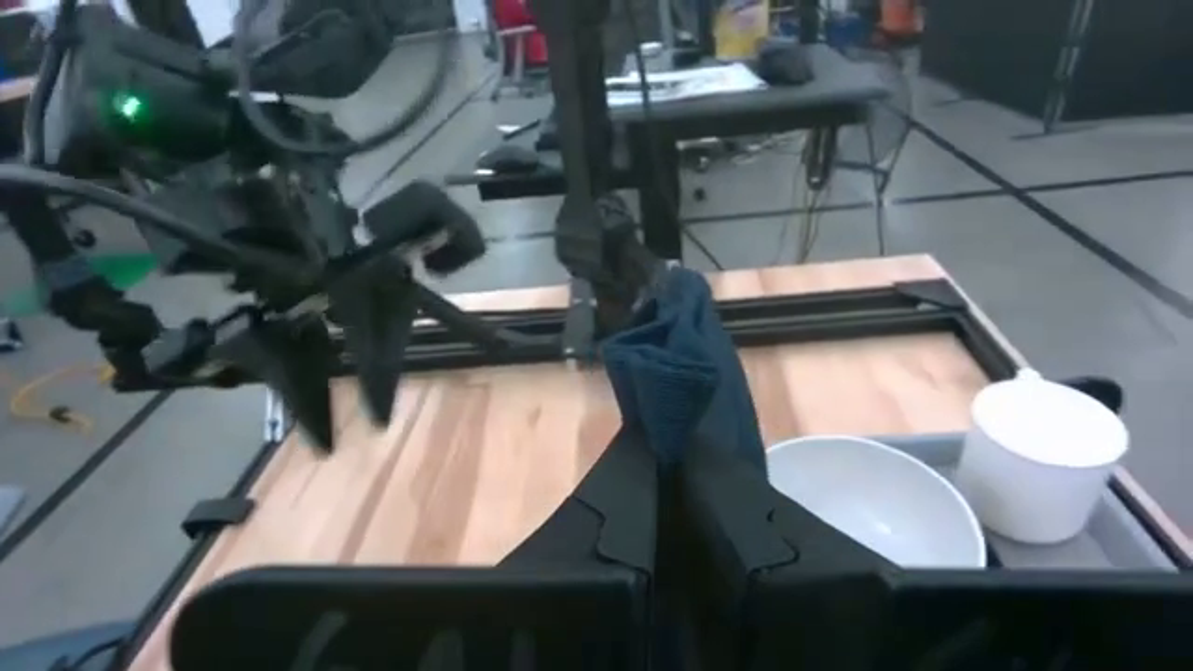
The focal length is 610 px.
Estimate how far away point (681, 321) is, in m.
0.109
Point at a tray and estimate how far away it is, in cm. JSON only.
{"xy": [1111, 547], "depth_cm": 41.5}
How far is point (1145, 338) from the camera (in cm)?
192.1
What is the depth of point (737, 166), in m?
3.530
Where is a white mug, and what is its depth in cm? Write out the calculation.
Pixel: (1046, 438)
Endpoints: (997, 532), (1068, 389)
Size in the image = sqrt((1068 - 997)^2 + (532 - 389)^2) = 160 px
Real size: about 11.5 cm
Depth = focal length * real size / size in the image = 610 * 11.5 / 160 = 43.8 cm
